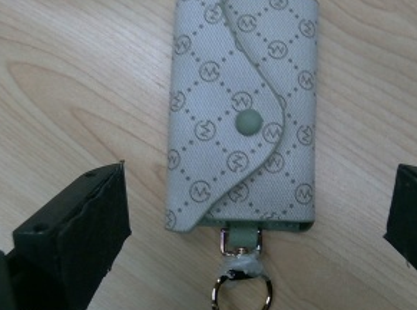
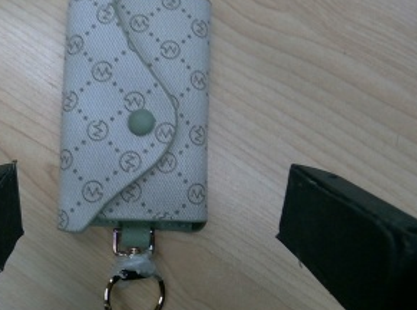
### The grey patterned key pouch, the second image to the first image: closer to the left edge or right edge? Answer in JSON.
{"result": "right edge"}

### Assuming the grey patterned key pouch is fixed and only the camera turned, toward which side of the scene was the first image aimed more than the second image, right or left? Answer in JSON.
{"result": "left"}

